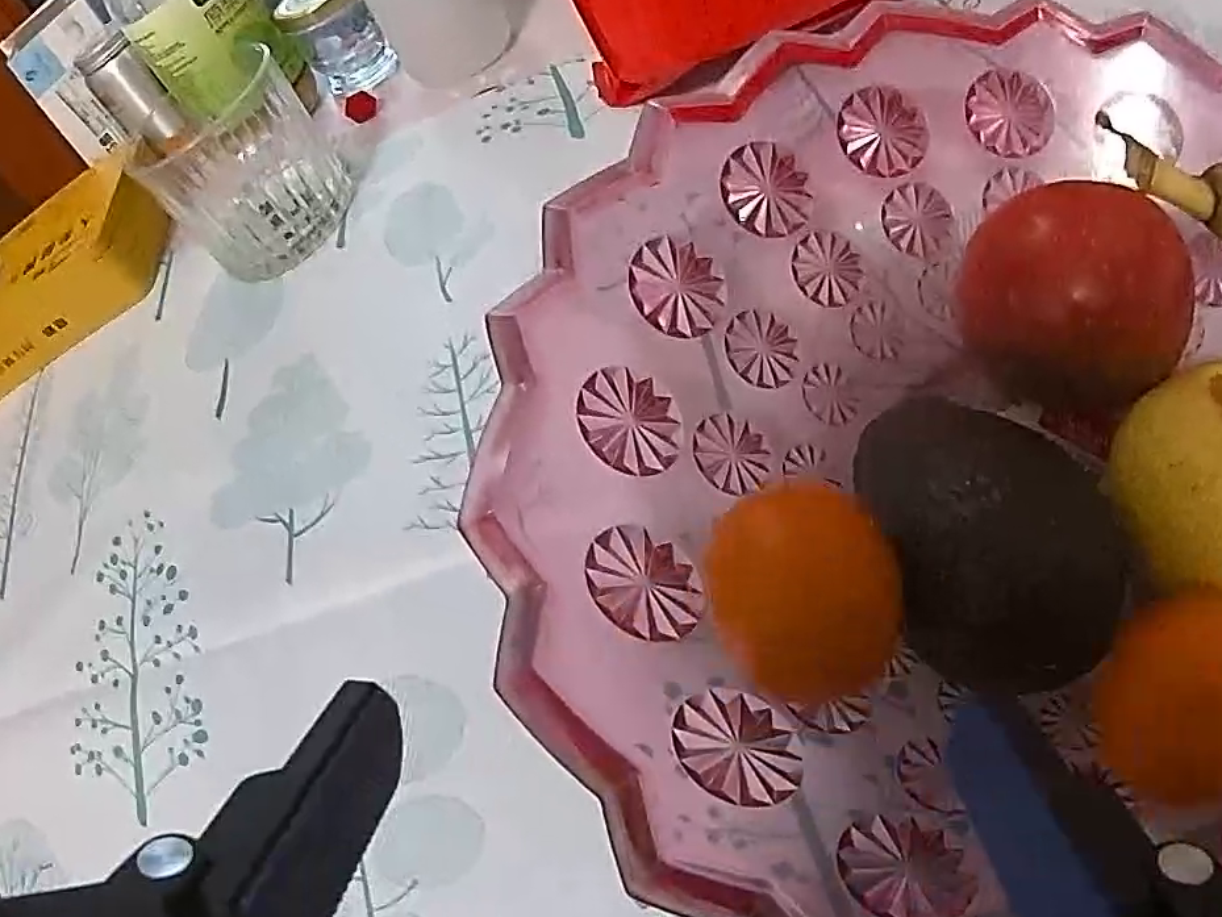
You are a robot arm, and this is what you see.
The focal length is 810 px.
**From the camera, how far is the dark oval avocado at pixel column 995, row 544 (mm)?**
I'd estimate 156 millimetres.

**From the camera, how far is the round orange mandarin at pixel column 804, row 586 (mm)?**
I'd estimate 155 millimetres.

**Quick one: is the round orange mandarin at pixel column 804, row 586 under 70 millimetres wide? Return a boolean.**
True

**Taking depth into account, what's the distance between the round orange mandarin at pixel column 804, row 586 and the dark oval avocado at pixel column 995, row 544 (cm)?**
Approximately 4 centimetres.

